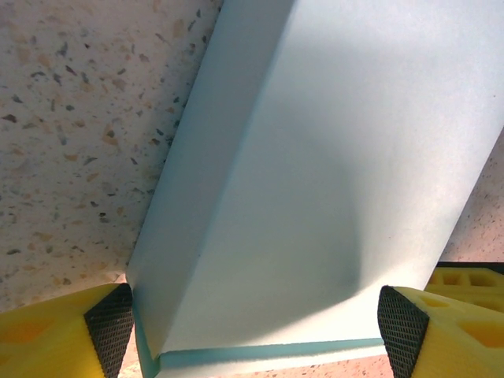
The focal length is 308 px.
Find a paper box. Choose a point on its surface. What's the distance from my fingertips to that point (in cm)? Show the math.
Where the fingertips would meet: at (256, 301), depth ≈ 9.3 cm
Paper box: at (315, 181), depth ≈ 7.6 cm
Ahead = object depth - fingertip depth = 7.6 - 9.3 = -1.7 cm
Right of the fingertips ≈ 1.5 cm
Down from the fingertips ≈ -3.6 cm
Distance = √(ahead² + right² + down²) = √((-1.7)² + 1.5² + (-3.6)²) = 4.3 cm
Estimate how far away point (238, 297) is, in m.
0.08
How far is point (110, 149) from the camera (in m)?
0.09
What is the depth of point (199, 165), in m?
0.08
